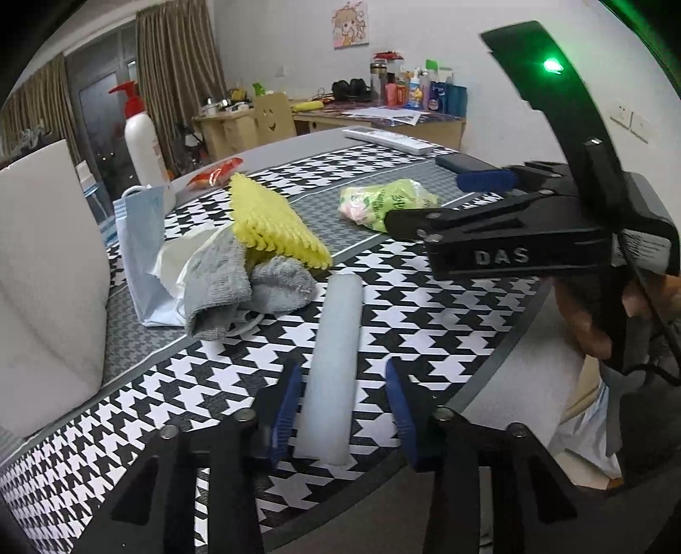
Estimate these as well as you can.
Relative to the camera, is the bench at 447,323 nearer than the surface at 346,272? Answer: yes
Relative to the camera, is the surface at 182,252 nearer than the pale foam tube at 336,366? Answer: no
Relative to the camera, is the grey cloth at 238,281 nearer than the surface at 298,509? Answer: no
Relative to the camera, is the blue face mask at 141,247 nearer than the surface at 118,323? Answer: yes
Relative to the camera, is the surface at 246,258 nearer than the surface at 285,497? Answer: no
